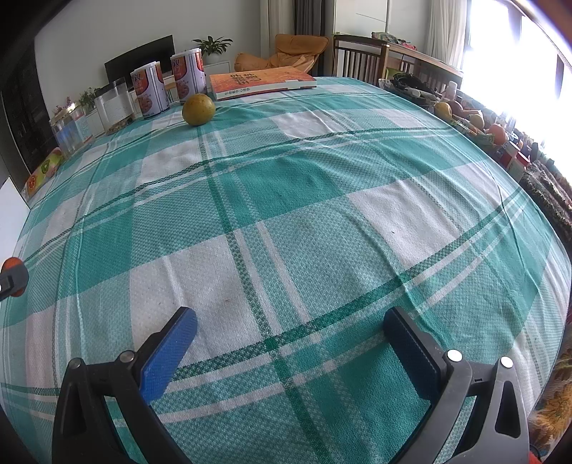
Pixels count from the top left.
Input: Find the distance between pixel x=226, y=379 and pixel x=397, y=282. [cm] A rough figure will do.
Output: approx. 11cm
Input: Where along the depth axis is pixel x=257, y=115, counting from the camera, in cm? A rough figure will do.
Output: approx. 26cm
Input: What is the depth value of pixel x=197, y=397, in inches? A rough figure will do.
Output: approx. 3in
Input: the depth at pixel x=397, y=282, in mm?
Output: approx. 119mm
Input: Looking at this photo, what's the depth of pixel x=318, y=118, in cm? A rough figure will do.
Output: approx. 25cm
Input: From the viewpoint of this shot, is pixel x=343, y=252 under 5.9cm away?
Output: no
